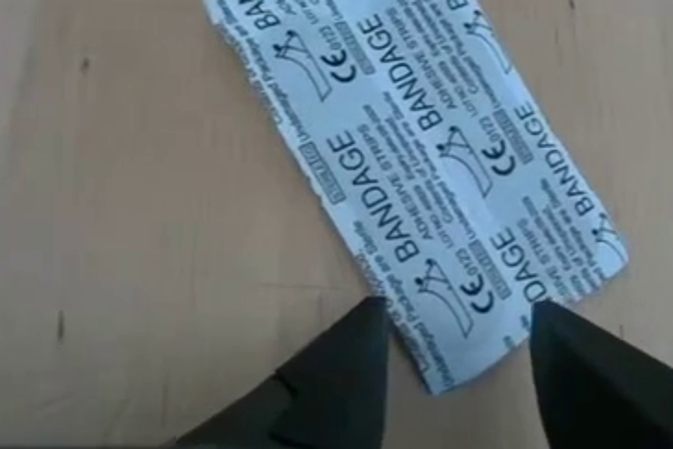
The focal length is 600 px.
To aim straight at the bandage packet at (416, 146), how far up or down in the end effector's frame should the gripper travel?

Approximately 1.1 inches up.

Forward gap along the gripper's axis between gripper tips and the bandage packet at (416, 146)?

Around 0.7 inches forward.

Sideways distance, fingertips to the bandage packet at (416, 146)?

Around 0.4 inches to the left.

